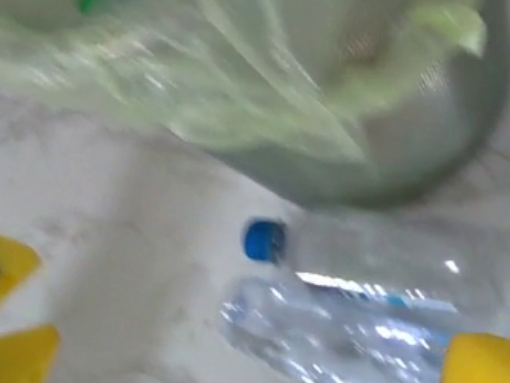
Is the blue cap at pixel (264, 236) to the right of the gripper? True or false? true
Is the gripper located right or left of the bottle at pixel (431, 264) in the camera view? left
